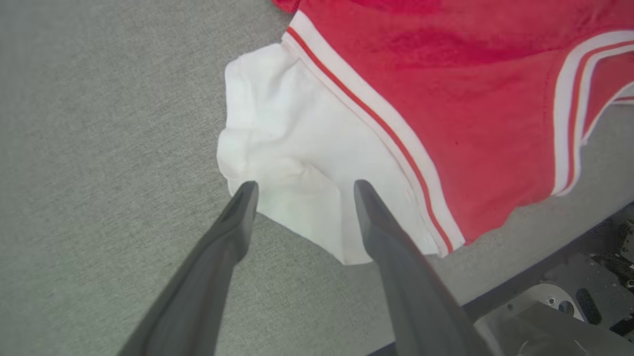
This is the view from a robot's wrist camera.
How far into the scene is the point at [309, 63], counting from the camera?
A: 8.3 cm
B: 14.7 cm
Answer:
B
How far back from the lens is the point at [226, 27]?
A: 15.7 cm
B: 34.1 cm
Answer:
A
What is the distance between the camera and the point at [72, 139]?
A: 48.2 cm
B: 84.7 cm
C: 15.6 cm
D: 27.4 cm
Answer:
C
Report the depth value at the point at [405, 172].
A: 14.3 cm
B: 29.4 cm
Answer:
A
